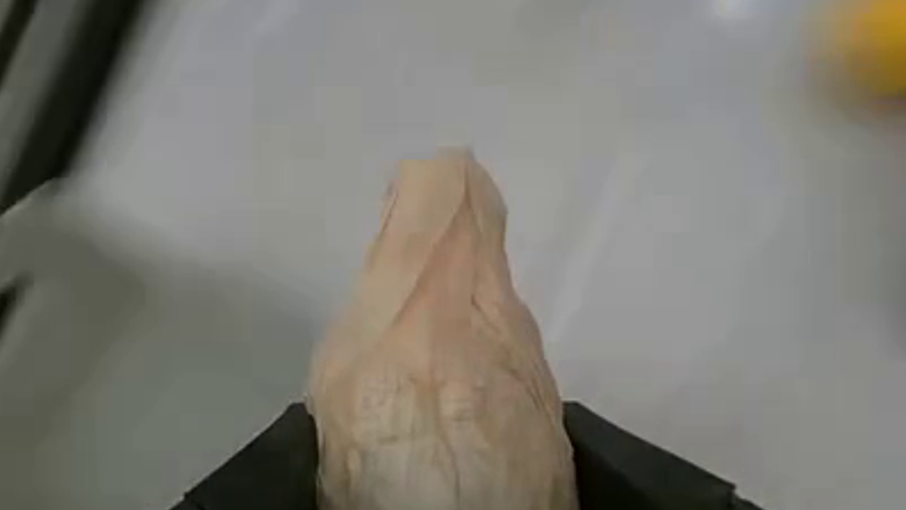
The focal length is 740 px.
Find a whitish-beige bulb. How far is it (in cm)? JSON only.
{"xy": [442, 440], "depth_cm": 8.4}
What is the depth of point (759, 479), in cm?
24.1
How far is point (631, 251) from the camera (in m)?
0.27
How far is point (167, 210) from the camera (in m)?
0.33
